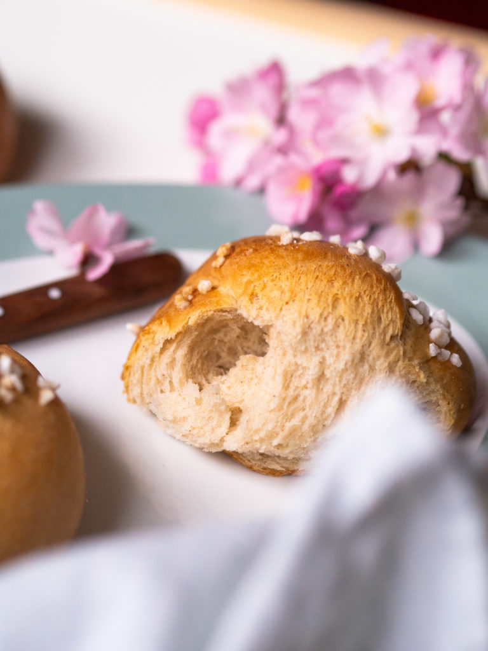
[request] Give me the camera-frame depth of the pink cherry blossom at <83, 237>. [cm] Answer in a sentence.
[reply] The pink cherry blossom at <83, 237> appears at a camera distance of 30.2 centimetres.
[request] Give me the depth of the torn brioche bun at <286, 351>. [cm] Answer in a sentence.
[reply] The z-distance from the camera to the torn brioche bun at <286, 351> is 24.7 centimetres.
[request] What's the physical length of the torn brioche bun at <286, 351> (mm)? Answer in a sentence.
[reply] At full length, the torn brioche bun at <286, 351> measures close to 82 millimetres.
